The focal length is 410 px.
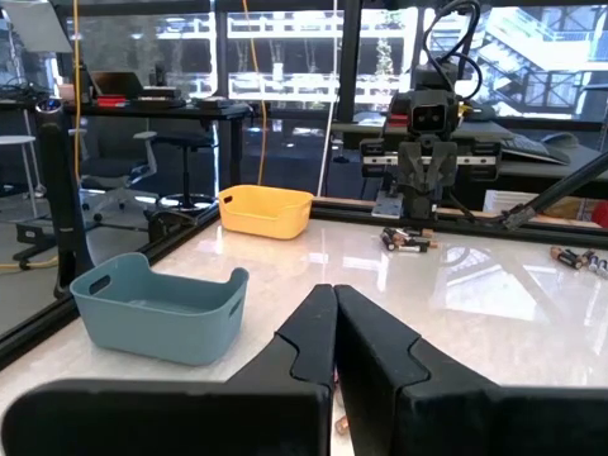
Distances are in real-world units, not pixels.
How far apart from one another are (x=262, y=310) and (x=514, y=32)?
2762 mm

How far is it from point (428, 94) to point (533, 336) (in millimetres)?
318

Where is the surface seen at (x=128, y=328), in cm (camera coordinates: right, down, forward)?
(-15.4, 8.8, 35.1)

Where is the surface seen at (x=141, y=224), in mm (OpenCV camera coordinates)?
(-1248, -24, 3083)

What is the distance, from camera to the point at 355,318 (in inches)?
3.25

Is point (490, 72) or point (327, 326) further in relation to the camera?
point (490, 72)

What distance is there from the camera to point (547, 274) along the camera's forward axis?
57.9 centimetres

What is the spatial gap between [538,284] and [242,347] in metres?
0.40

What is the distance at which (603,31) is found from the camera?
237.2 cm

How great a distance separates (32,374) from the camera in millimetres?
338

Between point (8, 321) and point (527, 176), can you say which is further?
point (8, 321)

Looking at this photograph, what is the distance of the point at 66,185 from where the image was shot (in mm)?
1973

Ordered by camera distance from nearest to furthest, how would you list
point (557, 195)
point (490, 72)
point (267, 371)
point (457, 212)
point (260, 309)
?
point (267, 371) < point (260, 309) < point (557, 195) < point (457, 212) < point (490, 72)

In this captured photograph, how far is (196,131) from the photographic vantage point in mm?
3079

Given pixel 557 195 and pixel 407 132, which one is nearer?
pixel 407 132

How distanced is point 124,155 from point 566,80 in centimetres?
315.0

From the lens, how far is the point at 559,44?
245.9 cm

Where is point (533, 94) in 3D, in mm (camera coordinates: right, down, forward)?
(1399, -814, 2567)

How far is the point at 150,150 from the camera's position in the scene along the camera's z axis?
3.17 m

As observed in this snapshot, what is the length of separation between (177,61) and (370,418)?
347.9cm

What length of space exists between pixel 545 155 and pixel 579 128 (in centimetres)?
182.0

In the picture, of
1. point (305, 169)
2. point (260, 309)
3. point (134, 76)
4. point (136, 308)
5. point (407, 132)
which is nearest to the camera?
point (136, 308)

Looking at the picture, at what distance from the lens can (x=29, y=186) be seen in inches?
128.44
